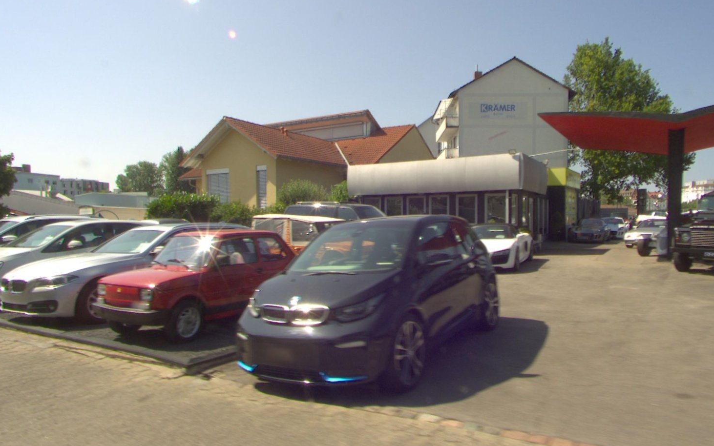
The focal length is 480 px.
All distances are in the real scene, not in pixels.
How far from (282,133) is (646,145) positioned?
19.6 meters

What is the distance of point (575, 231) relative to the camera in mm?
24870

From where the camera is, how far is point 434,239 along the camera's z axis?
5.99 m

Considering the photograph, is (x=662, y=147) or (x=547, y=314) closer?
(x=547, y=314)

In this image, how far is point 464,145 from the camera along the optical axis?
4383cm

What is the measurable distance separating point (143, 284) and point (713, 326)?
7.43m

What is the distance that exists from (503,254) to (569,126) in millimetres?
5535

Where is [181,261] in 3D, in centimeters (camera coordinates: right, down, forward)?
(-257, 55, 719)

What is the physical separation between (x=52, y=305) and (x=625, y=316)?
8397mm

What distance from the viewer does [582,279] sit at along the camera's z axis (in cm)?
1131

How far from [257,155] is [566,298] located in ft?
67.1

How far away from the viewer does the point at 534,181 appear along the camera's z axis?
18.4 meters

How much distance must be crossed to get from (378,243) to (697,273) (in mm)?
9658

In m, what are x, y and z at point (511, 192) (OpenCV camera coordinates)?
(5.81, -1.09, 17.79)

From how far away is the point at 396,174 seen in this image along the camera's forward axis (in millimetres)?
19894

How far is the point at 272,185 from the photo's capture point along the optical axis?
25.8 metres

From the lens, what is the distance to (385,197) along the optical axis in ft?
68.3

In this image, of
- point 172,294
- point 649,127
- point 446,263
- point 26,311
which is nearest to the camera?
point 446,263

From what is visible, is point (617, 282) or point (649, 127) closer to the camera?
point (617, 282)

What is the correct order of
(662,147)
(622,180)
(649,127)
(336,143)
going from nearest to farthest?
(649,127) → (662,147) → (336,143) → (622,180)

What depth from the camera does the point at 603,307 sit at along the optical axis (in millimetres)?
7933

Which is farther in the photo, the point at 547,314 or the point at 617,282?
the point at 617,282

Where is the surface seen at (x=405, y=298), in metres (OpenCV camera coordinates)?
(0.45, 0.67, 4.35)
